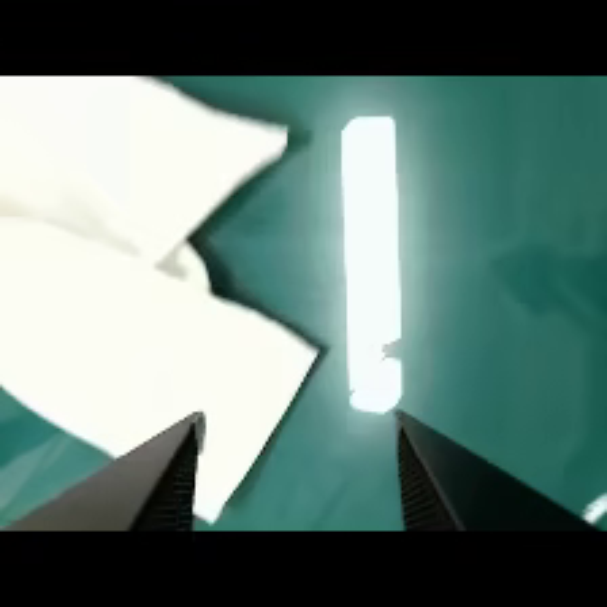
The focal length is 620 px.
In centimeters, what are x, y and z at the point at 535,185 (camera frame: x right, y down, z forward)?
(11.0, -6.1, 25.2)

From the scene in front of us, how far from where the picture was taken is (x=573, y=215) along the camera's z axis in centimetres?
24.8

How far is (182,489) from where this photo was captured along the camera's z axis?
0.15 m

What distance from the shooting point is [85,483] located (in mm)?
121

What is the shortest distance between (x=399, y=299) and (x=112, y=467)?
0.639 ft

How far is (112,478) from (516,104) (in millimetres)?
218

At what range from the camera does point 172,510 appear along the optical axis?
138 millimetres

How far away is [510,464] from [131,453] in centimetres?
20.8

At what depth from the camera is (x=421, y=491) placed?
0.457 feet

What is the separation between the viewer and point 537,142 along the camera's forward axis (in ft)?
0.81

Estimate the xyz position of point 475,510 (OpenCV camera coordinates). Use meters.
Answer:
(0.039, 0.032, 0.115)

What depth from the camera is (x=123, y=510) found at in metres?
0.11

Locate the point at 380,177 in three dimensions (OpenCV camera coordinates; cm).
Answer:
(5.3, -7.3, 28.3)

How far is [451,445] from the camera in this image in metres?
0.14

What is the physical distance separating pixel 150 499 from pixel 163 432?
0.099 ft

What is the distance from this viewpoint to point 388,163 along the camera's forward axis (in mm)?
280
